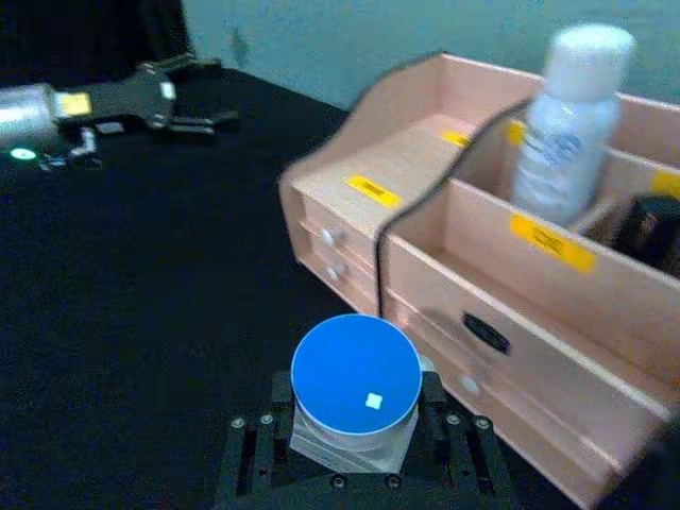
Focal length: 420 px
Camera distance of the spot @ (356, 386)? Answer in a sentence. I'd say 14.6 centimeters.
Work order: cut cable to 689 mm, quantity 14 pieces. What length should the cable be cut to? 689 mm
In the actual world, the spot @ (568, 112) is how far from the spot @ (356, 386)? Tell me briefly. Best guess: 17.4 centimeters.
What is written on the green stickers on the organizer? The stickers are yellow, not green.
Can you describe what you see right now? My gripper is holding a container with a round blue top over a black surface, beside a pinkish organizer with a white bottle in it, and another robotic gripper is at the left.
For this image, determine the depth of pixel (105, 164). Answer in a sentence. The depth is 58.0 centimeters.
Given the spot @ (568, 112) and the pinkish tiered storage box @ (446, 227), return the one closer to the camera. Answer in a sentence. I'd say the spot @ (568, 112).
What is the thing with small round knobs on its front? It's a desktop storage organizer with drawers and open compartments.
